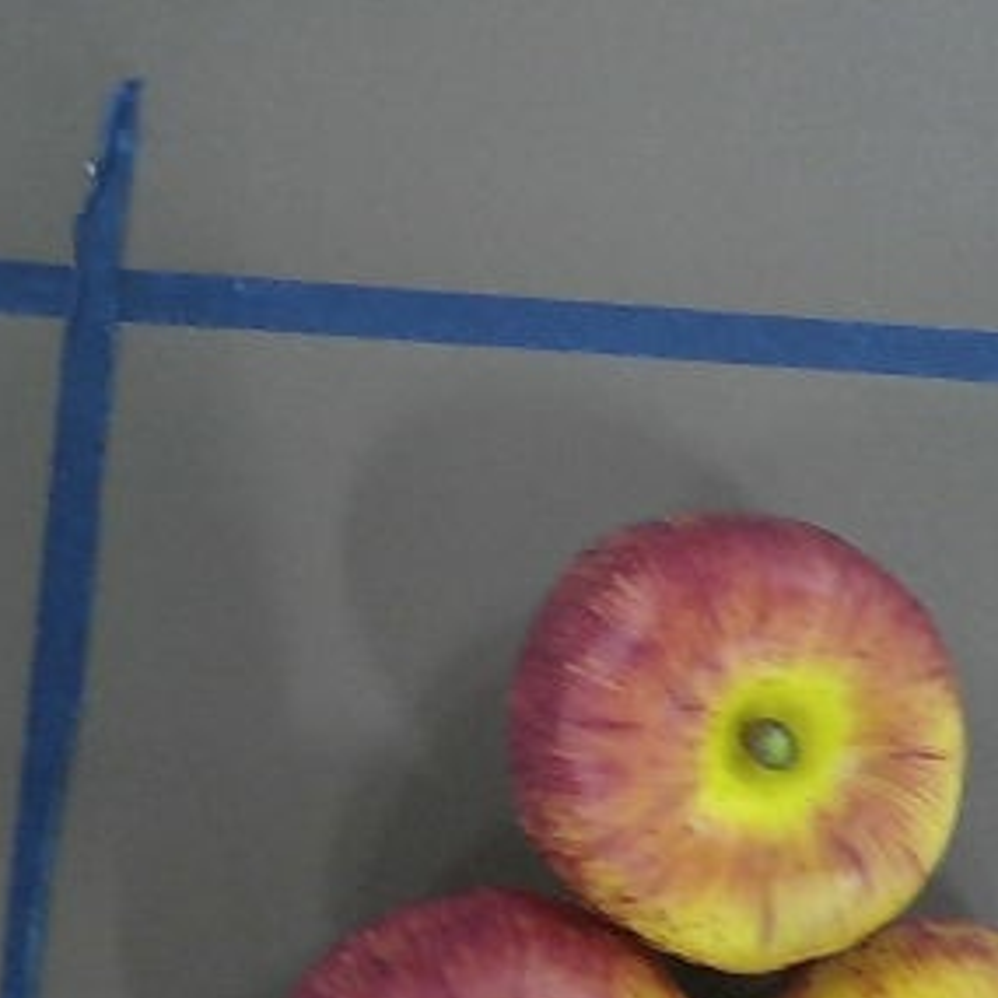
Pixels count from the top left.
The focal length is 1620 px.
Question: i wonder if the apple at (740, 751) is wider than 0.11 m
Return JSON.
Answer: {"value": false}

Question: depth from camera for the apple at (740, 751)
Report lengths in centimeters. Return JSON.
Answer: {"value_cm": 24.2}

